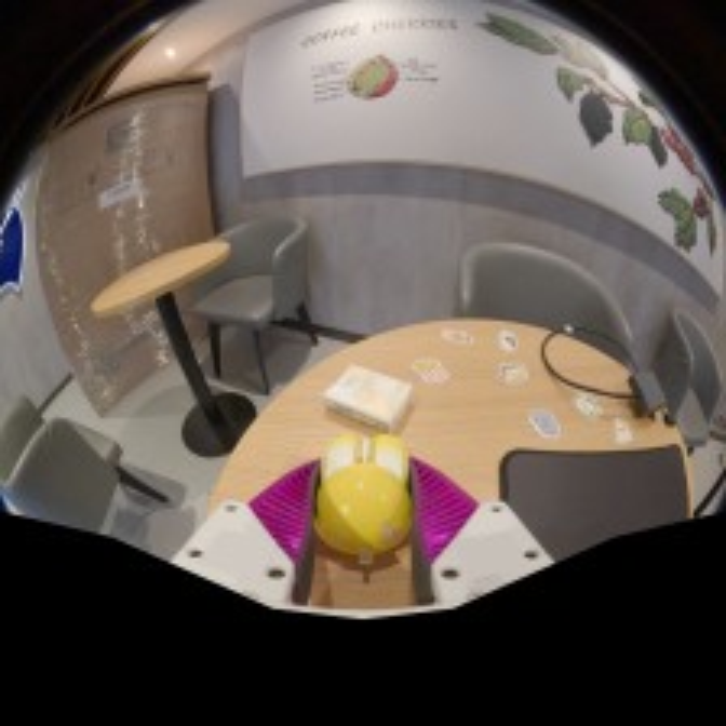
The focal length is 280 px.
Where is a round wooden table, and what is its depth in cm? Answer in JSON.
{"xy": [487, 406], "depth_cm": 24.9}
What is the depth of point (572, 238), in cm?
85.9
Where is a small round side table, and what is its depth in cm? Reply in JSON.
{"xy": [163, 273], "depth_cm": 64.7}
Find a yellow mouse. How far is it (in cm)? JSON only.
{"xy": [361, 507], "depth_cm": 11.6}
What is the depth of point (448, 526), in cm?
9.0
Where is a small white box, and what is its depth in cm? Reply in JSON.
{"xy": [367, 393], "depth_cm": 24.1}
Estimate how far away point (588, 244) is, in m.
0.83
